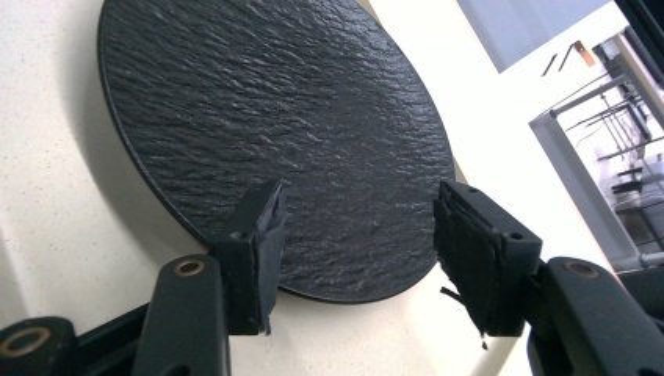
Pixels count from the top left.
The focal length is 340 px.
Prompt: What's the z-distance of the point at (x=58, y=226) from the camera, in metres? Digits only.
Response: 0.111

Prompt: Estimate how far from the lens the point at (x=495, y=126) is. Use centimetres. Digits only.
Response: 39.2

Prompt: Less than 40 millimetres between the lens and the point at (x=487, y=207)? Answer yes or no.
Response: no

